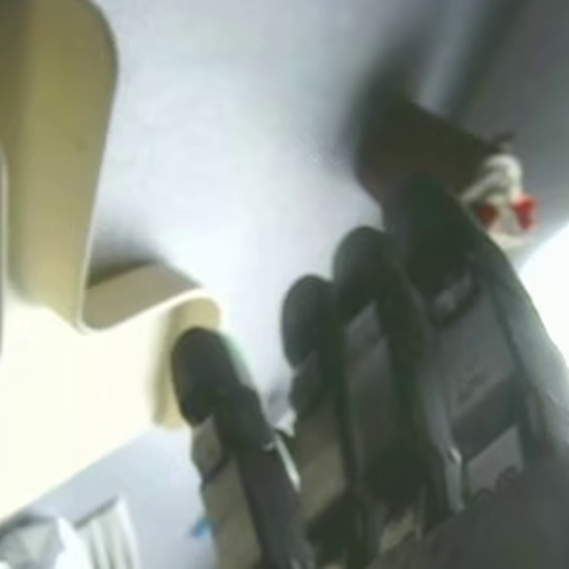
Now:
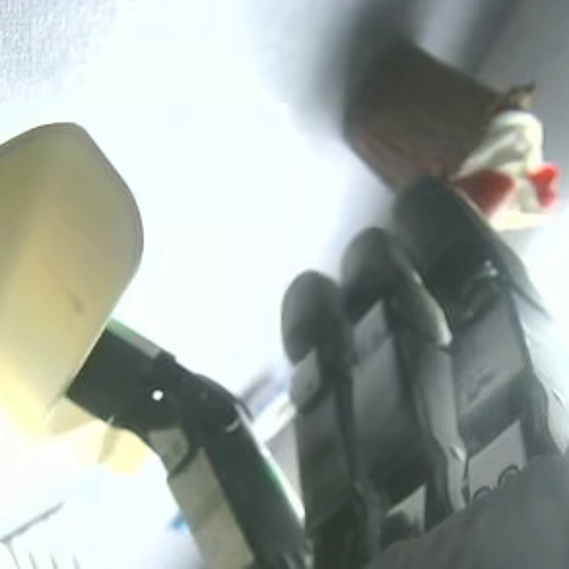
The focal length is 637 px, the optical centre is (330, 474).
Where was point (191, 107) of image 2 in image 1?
[247, 156]
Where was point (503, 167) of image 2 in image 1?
[491, 200]
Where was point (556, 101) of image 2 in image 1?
[528, 146]
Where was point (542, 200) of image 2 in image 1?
[523, 226]
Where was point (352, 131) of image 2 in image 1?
[364, 175]
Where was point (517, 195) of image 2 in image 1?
[503, 222]
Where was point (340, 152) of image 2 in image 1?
[351, 191]
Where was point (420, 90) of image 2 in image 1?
[419, 139]
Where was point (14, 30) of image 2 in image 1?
[141, 101]
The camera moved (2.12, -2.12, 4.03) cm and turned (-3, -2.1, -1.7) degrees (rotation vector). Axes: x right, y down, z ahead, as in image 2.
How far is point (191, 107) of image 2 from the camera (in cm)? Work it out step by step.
Match in image 1: (247, 156)
Lens distortion: small
With the camera's turn undone = (247, 156) rotated by (3, 2.1, 1.7) degrees = (279, 112)
Disparity in x = 279 − 191 = 88 px
Pixels from centre = 279 − 330 = -51 px
Depth = (focal length × move right − pixels from centre × move ahead) / disparity = (637 × 2.12 − (-51) × 4.03) / 88 = (1350.44 − (-205.53)) / 88 = 1555.97 / 88 = 17.7 cm
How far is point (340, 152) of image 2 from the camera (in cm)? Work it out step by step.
Match in image 1: (351, 191)
Lens distortion: small
With the camera's turn undone = (351, 191) rotated by (3, 2.1, 1.7) degrees = (384, 151)
Disparity in x = 384 − 340 = 44 px
Pixels from centre = 384 − 330 = 54 px
Depth = (focal length × move right − pixels from centre × move ahead) / disparity = (637 × 2.12 − 54 × 4.03) / 44 = (1350.44 − 217.62) / 44 = 1132.82 / 44 = 25.7 cm
